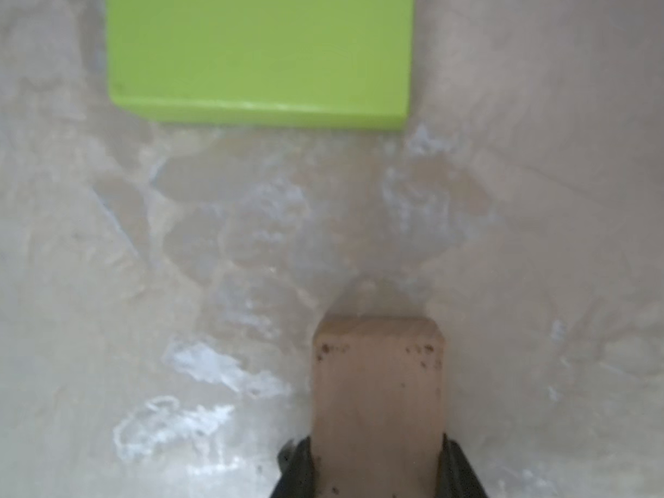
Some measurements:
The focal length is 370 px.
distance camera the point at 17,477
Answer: Around 11.0 cm.
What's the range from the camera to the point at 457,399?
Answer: About 9.2 cm.
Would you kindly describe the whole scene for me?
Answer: A bright lime green block lies at the top of the view, partly cut off by the edge of the photo. At the bottom, a tan wooden block with dark specks sits between the dark tips of a gripper. The beige surface beneath is marked with whitish smudges and uneven patches.
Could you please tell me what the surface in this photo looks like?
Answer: Beige, with whitish smudges and patches
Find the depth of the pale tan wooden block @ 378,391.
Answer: That's 8.0 cm.
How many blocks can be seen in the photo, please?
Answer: Two blocks
